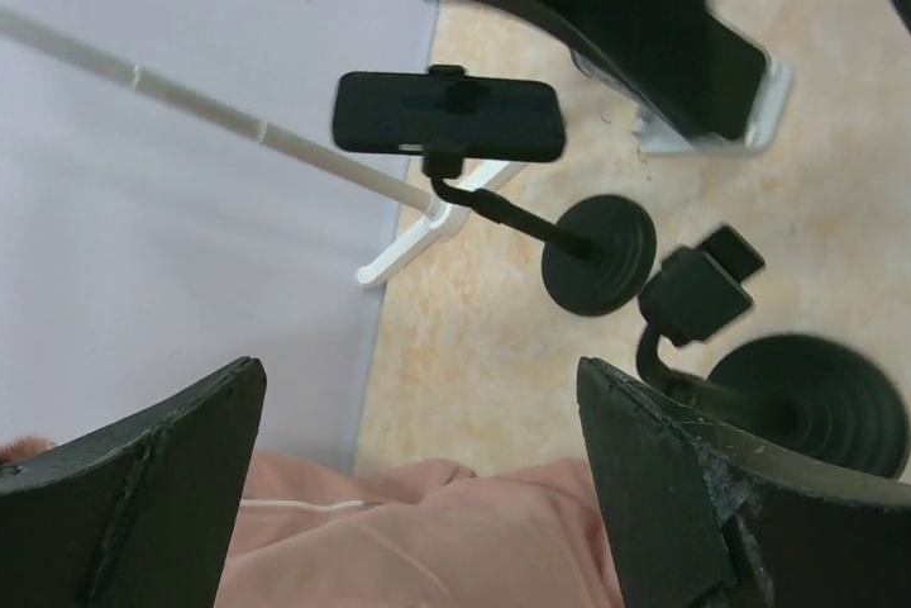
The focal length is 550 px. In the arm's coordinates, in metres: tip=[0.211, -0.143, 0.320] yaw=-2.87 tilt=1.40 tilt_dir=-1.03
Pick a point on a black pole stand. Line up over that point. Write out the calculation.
Black pole stand: pixel (793, 386)
Spot straight below the gripper: (870, 450)
Offset right in the image ≈ -0.029 m
Offset up in the image ≈ 0.042 m
Image right, in the arm's axes = (cos(yaw), sin(yaw)) = (cos(-2.87), sin(-2.87)) = (-0.963, -0.268)
Image up, in the arm's axes = (-sin(yaw), cos(yaw)) = (0.268, -0.963)
Move = offset right × image right + offset up × image up = -0.029 × (-0.963, -0.268) + 0.042 × (0.268, -0.963) = (0.039, -0.033) m
Target = tip + move = (0.211, -0.143) + (0.039, -0.033) = (0.250, -0.176) m
Length of the move = √(0.039² + (-0.033)²) = 0.051 m
Lined up before the move (within 0.02 m)? 0.051 ≥ 0.02, so no
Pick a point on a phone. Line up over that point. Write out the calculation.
Phone: pixel (402, 113)
Spot straight below the gripper: (870, 450)
Offset right in the image ≈ -0.113 m
Offset up in the image ≈ 0.204 m
Image right, in the arm's axes = (cos(yaw), sin(yaw)) = (cos(-2.87), sin(-2.87)) = (-0.963, -0.268)
Image up, in the arm's axes = (-sin(yaw), cos(yaw)) = (0.268, -0.963)
Move = offset right × image right + offset up × image up = -0.113 × (-0.963, -0.268) + 0.204 × (0.268, -0.963) = (0.163, -0.166) m
Target = tip + move = (0.211, -0.143) + (0.163, -0.166) = (0.374, -0.309) m
Length of the move = √(0.163² + (-0.166)²) = 0.233 m
Lined up before the move (within 0.02 m)? 0.233 ≥ 0.02, so no
